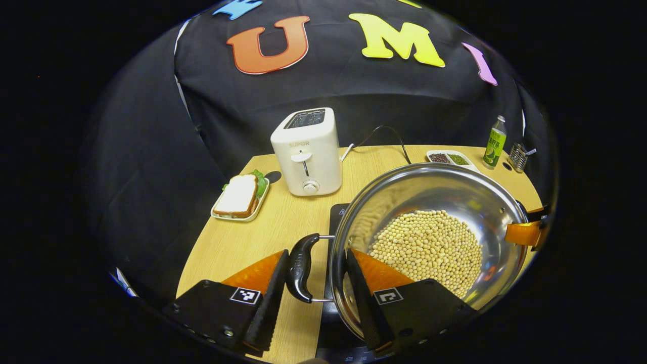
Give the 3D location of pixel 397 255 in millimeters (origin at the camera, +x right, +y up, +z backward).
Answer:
(89, -95, -161)

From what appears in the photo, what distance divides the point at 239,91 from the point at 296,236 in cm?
54.4

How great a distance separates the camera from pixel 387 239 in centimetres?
18.0

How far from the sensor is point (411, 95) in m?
0.401

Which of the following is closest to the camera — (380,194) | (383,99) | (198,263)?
(380,194)

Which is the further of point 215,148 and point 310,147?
point 215,148

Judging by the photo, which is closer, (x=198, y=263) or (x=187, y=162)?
(x=198, y=263)

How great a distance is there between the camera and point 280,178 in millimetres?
409

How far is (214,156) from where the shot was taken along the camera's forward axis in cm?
58.6

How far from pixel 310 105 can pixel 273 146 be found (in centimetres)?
29.3

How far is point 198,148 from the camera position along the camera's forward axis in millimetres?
488

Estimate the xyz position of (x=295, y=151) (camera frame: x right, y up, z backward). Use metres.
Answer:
(-0.044, 0.064, -0.265)

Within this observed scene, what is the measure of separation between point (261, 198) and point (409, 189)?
0.294 meters

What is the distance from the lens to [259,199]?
33.6 centimetres

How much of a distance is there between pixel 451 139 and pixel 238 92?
837 millimetres

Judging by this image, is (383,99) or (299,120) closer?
(299,120)

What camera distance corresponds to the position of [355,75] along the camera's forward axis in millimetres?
383

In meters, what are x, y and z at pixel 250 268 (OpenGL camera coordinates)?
(-0.055, -0.073, -0.101)

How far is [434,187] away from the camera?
0.185m

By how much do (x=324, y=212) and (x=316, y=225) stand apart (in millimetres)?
37

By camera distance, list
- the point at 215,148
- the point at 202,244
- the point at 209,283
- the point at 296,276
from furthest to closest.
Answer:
the point at 215,148 > the point at 202,244 > the point at 296,276 > the point at 209,283

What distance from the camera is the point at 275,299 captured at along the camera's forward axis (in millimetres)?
75

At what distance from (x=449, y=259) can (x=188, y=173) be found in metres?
0.763
